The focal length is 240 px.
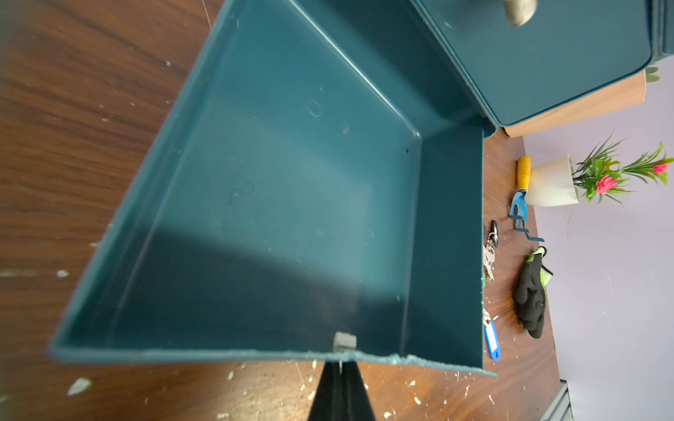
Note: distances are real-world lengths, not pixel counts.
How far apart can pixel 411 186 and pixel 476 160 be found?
0.052m

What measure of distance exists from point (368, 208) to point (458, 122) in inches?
4.35

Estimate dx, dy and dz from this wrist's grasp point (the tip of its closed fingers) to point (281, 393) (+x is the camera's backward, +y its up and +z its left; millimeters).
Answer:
(-29, -31, 30)

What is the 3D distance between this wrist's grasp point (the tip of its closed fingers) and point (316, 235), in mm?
68

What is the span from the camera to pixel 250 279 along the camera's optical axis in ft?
0.389

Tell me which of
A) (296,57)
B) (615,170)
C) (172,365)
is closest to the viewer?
(172,365)

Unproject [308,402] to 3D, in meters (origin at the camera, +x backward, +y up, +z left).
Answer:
(-0.133, -0.091, 0.016)

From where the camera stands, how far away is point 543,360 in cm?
46.8

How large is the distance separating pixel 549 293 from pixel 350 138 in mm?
694

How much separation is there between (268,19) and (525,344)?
0.538m

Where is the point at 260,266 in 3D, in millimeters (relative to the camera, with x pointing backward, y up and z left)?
(-122, -18, 40)

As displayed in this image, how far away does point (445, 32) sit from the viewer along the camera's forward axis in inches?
4.96

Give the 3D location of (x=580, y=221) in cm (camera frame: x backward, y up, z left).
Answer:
(-55.4, 1.9, -57.3)

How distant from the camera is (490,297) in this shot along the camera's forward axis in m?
0.331

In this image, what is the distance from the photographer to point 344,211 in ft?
0.523

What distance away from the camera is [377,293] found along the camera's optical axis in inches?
6.67

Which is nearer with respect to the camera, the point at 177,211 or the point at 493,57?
the point at 177,211

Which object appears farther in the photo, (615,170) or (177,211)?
(615,170)

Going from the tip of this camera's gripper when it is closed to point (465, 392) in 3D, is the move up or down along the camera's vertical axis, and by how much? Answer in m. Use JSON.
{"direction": "down", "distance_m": 0.110}

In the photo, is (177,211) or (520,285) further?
(520,285)

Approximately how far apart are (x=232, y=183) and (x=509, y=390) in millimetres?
428

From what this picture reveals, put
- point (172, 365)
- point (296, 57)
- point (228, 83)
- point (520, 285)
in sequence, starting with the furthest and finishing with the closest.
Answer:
1. point (520, 285)
2. point (296, 57)
3. point (228, 83)
4. point (172, 365)

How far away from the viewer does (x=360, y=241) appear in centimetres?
16.5

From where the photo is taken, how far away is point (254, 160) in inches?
4.97

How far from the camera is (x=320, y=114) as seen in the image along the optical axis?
0.511 feet

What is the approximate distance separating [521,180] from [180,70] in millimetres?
610

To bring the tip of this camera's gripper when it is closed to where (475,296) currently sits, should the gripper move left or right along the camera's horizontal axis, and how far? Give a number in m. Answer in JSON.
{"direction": "right", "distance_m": 0.092}
